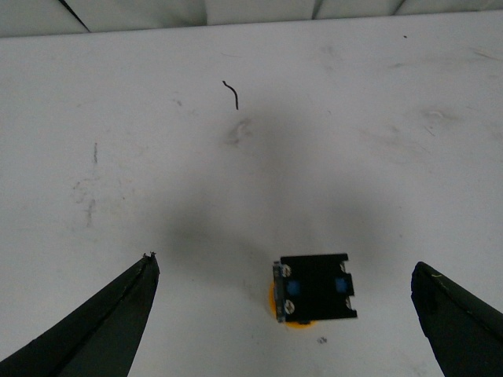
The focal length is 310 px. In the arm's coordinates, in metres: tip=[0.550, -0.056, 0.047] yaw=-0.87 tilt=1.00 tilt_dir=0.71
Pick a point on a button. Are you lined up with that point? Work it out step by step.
Button: pixel (314, 288)
Going straight down, the gripper lands at: (270, 289)
Offset right in the image ≈ 0.020 m
Offset up in the image ≈ -0.001 m
Image right, in the arm's axes = (cos(yaw), sin(yaw)) = (cos(-0.87), sin(-0.87)) = (0.645, -0.764)
Image up, in the arm's axes = (-sin(yaw), cos(yaw)) = (0.764, 0.645)
Move = offset right × image right + offset up × image up = 0.020 × (0.645, -0.764) + (-0.001) × (0.764, 0.645) = (0.012, -0.016) m
Target = tip + move = (0.550, -0.056) + (0.012, -0.016) = (0.562, -0.072) m
Distance to move = √(0.012² + (-0.016)²) = 0.02000 m
Lined up (within 0.02 m)? 0.02000 ≥ 0.02, so no
